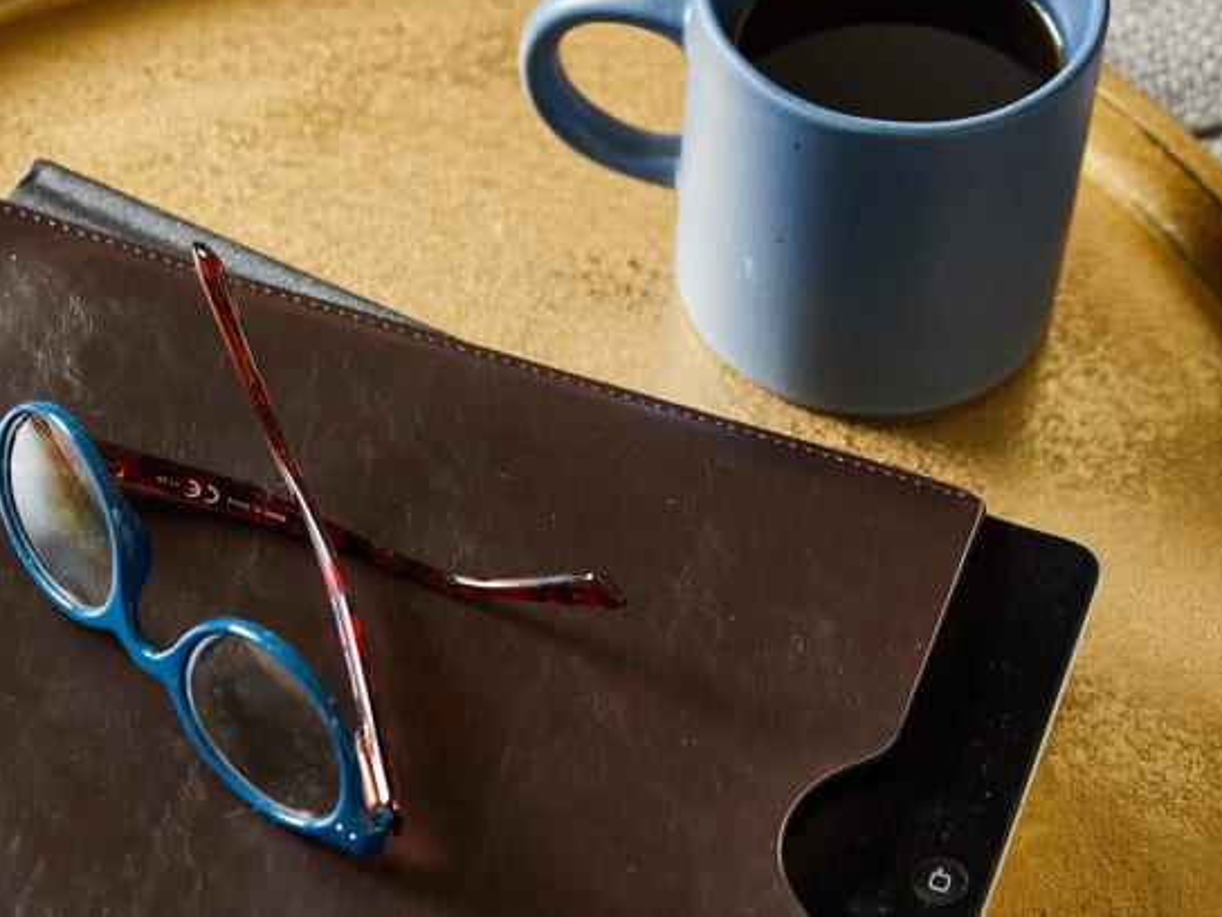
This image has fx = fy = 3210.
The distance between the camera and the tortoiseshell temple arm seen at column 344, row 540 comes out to 28.2 inches.
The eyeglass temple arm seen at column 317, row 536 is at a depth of 27.8 inches.
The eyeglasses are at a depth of 26.5 inches.
